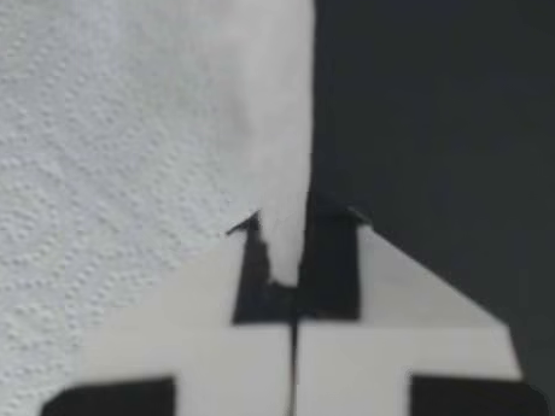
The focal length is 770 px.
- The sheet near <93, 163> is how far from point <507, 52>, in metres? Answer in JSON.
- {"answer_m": 0.117}
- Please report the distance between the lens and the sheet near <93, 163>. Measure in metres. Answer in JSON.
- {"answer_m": 0.195}
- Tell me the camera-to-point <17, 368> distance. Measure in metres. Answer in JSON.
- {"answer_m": 0.188}
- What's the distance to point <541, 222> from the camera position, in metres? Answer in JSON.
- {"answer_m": 0.213}
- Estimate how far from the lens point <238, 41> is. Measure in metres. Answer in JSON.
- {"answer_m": 0.204}
